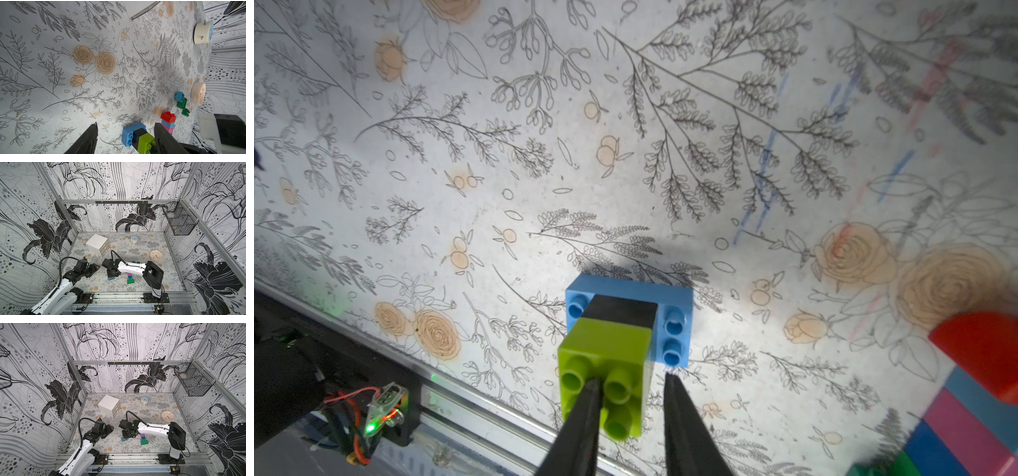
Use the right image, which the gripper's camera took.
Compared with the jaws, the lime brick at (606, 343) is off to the left.
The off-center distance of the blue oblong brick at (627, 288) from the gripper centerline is 0.3 cm to the left.
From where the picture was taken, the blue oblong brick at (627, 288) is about 13.7 cm away.
